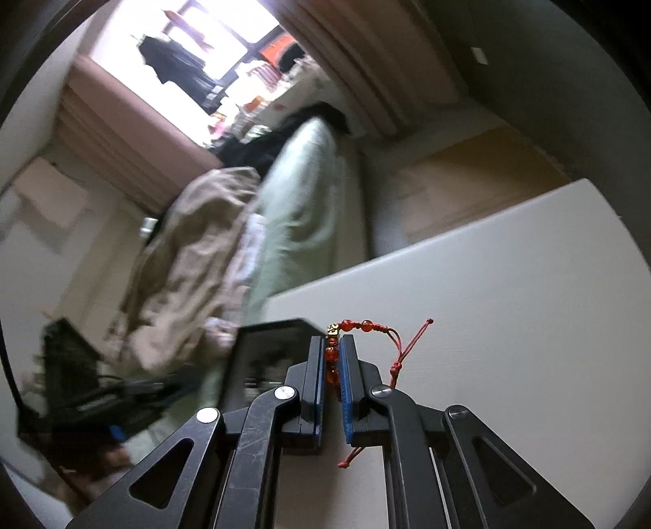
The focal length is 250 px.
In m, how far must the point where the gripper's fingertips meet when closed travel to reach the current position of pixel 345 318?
0.12

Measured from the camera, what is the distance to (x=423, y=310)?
0.20 metres

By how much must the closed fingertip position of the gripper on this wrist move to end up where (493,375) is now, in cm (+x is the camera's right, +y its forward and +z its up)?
(11.2, 0.8, -2.9)

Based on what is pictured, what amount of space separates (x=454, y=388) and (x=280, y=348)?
177mm

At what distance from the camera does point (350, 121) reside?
127.7cm

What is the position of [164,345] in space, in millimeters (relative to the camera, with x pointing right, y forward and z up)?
(-306, 381, -120)

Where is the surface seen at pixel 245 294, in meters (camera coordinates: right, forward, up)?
(-0.144, 0.416, -0.023)

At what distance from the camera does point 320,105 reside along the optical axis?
0.95 m

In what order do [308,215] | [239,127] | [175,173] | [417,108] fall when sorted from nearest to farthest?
1. [308,215]
2. [417,108]
3. [239,127]
4. [175,173]

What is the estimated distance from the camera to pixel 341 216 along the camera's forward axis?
2.377 ft

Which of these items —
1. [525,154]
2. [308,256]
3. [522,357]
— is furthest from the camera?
[525,154]

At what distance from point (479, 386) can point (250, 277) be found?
1.290 feet

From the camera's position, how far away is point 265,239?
50.6 centimetres

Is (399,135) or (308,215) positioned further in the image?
(399,135)

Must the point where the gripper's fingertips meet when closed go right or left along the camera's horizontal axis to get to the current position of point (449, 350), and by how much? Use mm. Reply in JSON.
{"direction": "right", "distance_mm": 90}

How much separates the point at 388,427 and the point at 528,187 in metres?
0.92

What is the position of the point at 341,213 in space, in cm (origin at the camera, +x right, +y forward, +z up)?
(3.6, 73.3, 20.1)

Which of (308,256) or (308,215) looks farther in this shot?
(308,215)

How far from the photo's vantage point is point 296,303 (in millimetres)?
316

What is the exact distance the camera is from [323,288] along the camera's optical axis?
29.8 cm

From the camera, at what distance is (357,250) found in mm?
753

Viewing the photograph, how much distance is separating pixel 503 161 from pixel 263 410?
3.536 ft

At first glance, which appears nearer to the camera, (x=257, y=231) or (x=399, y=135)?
(x=257, y=231)

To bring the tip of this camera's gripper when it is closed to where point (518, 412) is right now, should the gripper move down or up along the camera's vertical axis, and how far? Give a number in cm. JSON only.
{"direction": "down", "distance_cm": 4.9}

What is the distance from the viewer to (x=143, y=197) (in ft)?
5.50

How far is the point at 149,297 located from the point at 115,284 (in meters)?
1.41

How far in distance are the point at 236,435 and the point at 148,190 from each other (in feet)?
7.65
